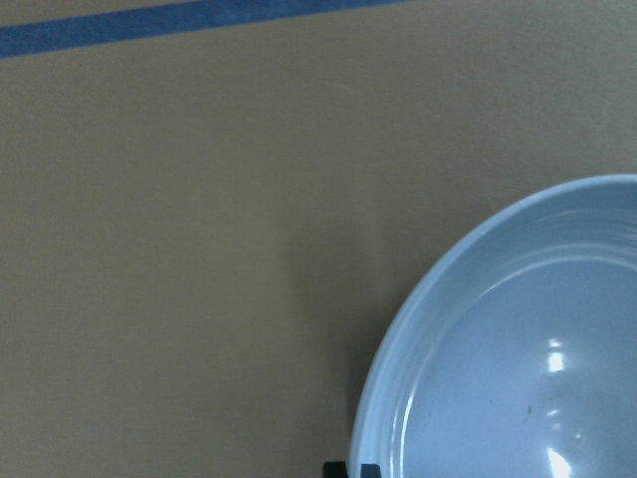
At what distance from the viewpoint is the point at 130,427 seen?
170mm

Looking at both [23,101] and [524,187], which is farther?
[524,187]

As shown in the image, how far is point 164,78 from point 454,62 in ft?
0.363

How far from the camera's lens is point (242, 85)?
0.563 ft

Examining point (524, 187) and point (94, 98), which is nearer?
point (94, 98)

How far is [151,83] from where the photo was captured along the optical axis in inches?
6.61

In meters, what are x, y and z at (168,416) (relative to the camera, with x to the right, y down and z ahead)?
(-0.056, 0.065, 0.171)

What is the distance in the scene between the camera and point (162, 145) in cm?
16.9

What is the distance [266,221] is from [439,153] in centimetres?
7.3

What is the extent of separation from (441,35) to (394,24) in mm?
19

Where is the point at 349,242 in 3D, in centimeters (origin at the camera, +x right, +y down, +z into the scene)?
(1.2, 0.0, 17.8)

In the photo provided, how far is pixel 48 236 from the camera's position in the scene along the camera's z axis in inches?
6.52

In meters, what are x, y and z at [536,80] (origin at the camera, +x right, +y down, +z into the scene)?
(0.088, -0.066, 0.187)

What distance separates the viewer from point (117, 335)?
169mm

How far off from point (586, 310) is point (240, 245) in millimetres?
138

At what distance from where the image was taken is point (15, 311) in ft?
0.542

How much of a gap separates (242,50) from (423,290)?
11.0 centimetres

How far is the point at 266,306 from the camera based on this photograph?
0.572ft

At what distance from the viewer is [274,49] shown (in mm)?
173

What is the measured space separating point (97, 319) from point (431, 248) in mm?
128

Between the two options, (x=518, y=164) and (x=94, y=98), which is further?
(x=518, y=164)
